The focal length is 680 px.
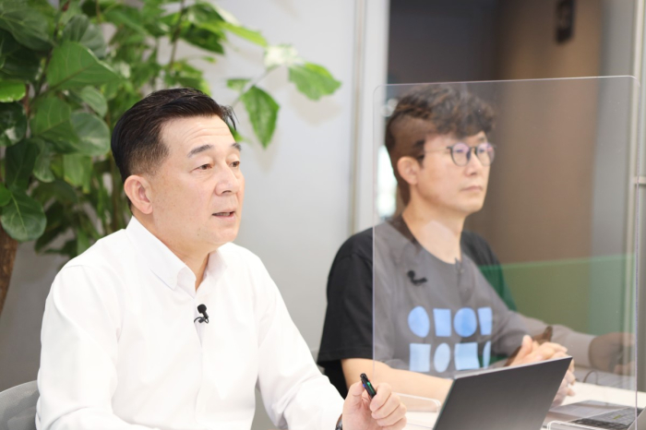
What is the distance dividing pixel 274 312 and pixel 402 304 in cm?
34

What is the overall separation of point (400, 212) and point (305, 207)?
5.46ft

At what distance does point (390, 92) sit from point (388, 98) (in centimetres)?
2

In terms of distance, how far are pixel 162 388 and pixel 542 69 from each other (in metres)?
2.21

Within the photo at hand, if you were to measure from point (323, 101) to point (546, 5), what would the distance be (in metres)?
1.13

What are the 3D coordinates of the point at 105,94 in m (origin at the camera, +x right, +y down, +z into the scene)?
(-0.76, -0.42, 2.39)

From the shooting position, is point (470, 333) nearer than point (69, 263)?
No

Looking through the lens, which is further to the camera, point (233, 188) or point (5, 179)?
point (5, 179)

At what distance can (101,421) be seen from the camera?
1195mm

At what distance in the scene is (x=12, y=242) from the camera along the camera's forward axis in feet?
6.90

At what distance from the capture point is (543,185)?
67.0 inches

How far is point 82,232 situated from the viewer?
2592 mm

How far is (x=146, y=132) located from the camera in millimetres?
1471

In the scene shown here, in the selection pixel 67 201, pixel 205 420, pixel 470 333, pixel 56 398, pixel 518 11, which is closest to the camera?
pixel 56 398

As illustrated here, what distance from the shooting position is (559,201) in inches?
67.1

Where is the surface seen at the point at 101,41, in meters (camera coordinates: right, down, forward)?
(-0.70, -0.55, 2.14)

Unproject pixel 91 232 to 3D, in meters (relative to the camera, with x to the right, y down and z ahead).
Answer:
(-0.92, 0.07, 2.72)

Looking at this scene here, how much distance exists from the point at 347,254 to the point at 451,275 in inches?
14.2

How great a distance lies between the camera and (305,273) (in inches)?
135

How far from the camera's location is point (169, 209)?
146cm

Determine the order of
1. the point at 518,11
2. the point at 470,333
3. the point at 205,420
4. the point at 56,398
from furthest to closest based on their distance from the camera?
the point at 518,11 > the point at 470,333 > the point at 205,420 > the point at 56,398

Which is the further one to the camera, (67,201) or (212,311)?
(67,201)

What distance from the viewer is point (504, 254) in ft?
5.81
